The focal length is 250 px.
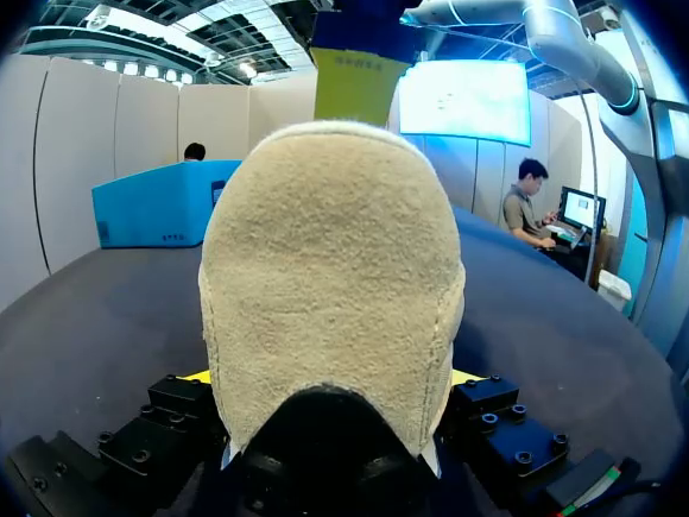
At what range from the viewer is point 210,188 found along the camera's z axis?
39.8 centimetres

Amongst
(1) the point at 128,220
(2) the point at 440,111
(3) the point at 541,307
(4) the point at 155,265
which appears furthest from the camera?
(2) the point at 440,111

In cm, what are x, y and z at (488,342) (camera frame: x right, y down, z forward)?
(11.4, 6.5, 16.6)

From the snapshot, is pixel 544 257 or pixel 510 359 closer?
pixel 510 359

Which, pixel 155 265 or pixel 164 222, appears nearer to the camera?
pixel 155 265

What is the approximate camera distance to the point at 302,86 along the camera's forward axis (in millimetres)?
2093

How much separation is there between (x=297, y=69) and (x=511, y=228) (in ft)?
13.661

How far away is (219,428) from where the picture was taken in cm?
6.3

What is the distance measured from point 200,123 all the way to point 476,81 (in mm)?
2534

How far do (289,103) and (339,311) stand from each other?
8.976 feet

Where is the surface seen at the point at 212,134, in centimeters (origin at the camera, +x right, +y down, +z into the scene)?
(-136.9, -131.8, 214.4)

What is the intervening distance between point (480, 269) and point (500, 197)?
205.3 centimetres

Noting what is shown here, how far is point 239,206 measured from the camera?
1.93 inches

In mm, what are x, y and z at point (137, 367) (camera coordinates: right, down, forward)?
(-145, 75, 119)

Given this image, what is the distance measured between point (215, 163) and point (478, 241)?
514 millimetres

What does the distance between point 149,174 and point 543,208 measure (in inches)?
108.01

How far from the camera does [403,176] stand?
50 millimetres

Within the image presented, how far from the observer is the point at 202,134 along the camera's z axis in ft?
6.785

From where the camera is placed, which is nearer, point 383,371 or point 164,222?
point 383,371

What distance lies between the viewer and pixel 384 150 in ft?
0.160

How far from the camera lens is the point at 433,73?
148.3cm

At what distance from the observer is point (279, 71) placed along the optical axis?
3614 mm

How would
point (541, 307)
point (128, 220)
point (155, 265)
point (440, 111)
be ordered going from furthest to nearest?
point (440, 111)
point (128, 220)
point (155, 265)
point (541, 307)
